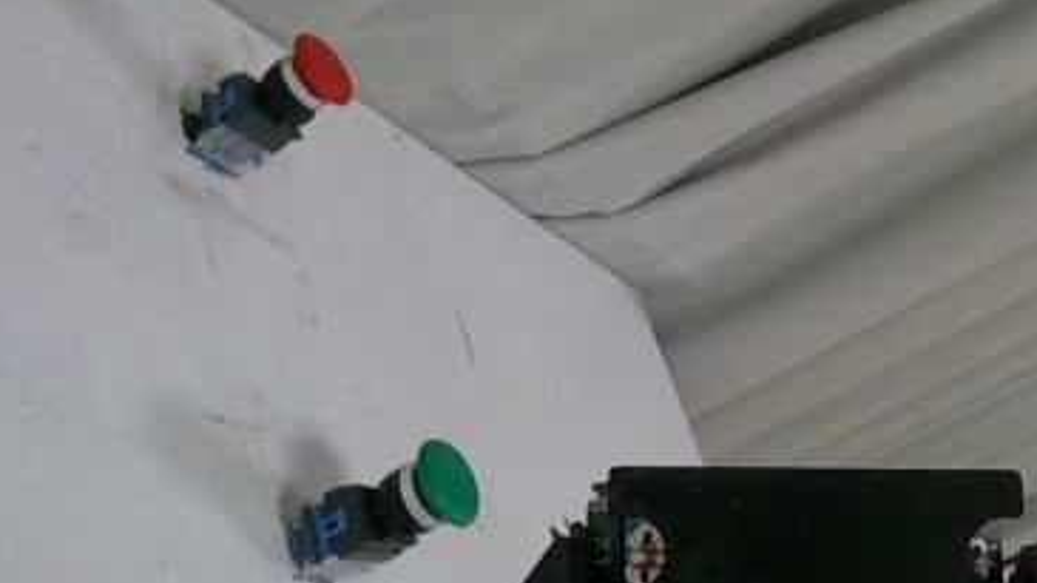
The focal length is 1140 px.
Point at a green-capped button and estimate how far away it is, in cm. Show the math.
Position in the image: (441, 473)
Endpoints: (426, 442), (467, 524)
Size in pixels = √((467 - 426)² + (524 - 442)²) = 92 px
True size ≈ 3.7 cm
Distance = focal length · true size / size in pixels = 1140 · 3.7 / 92 = 45.8 cm
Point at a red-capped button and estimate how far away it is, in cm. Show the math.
Position in the image: (322, 72)
Endpoints: (297, 38), (345, 101)
Size in pixels = √((345 - 297)² + (101 - 38)²) = 79 px
True size ≈ 3.6 cm
Distance = focal length · true size / size in pixels = 1140 · 3.6 / 79 = 51.9 cm
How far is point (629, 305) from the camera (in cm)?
107.1
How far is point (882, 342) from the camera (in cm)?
119.8
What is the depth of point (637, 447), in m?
0.908
